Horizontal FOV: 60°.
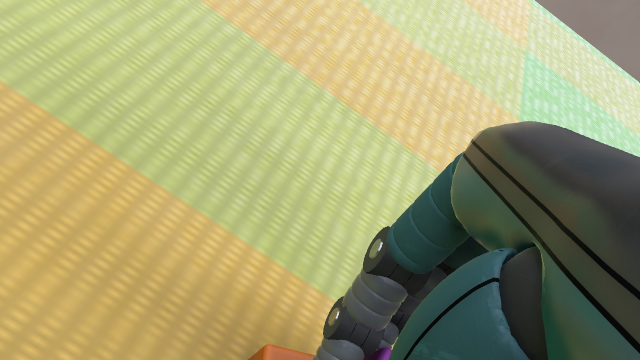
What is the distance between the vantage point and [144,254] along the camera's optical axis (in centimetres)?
22.2

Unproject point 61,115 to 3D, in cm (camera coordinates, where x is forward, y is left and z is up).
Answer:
(24.0, 11.2, 2.8)

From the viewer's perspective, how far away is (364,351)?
16.7 cm

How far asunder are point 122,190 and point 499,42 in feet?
1.36

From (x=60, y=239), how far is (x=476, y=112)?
319mm

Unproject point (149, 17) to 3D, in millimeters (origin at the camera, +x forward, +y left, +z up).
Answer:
(304, 94, 89)

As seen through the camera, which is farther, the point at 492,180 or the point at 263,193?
the point at 263,193

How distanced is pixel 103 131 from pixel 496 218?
194 mm

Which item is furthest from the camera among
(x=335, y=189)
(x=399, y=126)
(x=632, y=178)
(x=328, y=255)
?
(x=399, y=126)

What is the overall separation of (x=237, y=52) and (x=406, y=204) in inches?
5.25

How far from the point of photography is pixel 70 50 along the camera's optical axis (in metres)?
0.26

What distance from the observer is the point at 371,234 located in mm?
293

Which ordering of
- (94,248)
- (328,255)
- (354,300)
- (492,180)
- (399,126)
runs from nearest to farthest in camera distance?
(492,180) → (354,300) → (94,248) → (328,255) → (399,126)

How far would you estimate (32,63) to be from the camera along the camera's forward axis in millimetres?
248

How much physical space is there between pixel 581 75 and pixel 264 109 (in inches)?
16.82

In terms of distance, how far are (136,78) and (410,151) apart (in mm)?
172

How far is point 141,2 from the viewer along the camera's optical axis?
30.8 centimetres

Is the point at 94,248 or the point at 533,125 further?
the point at 94,248

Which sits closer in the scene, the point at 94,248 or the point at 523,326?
the point at 523,326

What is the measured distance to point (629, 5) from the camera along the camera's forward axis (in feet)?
9.05

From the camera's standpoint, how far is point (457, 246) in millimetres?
153

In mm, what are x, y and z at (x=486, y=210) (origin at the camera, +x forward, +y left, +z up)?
(109, -33, -6)

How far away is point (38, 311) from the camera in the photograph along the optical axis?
190 millimetres
